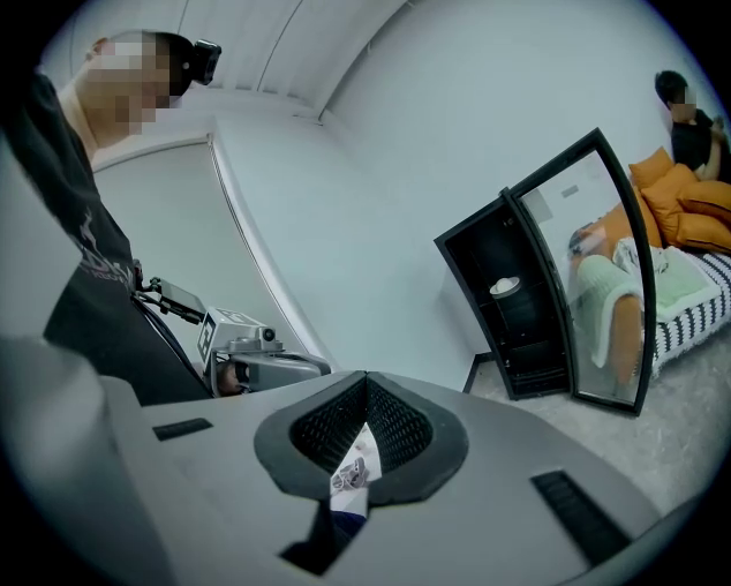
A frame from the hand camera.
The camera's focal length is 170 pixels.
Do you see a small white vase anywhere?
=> No
Please tell me whether pixel 415,143 or the plate is farther from the camera.
=> pixel 415,143
